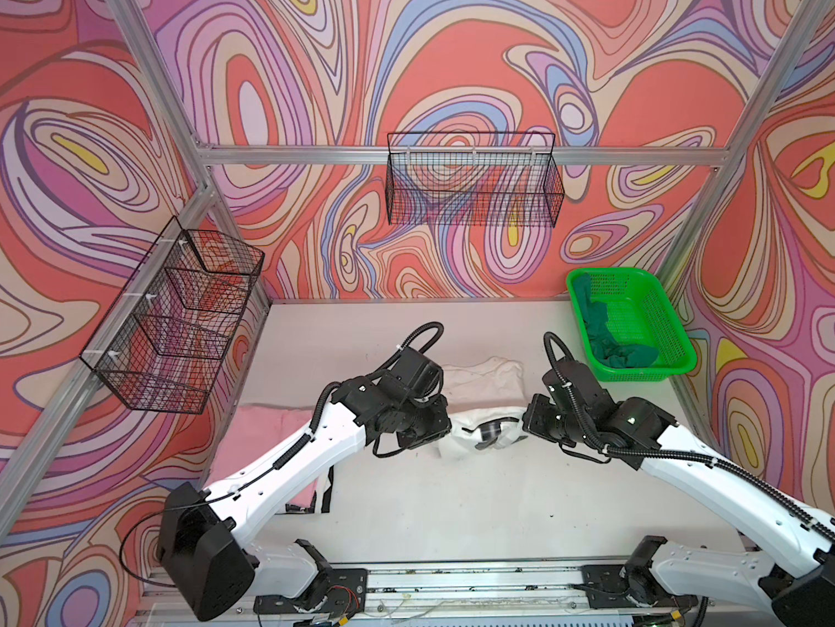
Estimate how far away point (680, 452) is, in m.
0.489
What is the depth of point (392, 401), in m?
0.539
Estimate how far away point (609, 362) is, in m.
1.001
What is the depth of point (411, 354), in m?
0.597
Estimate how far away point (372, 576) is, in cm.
77.2
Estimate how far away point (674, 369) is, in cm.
96.5
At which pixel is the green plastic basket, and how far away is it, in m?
(620, 314), 1.215 m
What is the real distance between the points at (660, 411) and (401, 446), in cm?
40.3
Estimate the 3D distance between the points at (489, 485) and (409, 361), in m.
0.434
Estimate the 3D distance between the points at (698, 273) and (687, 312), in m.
0.112
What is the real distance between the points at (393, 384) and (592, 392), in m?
0.285
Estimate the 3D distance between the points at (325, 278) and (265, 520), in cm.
88.0
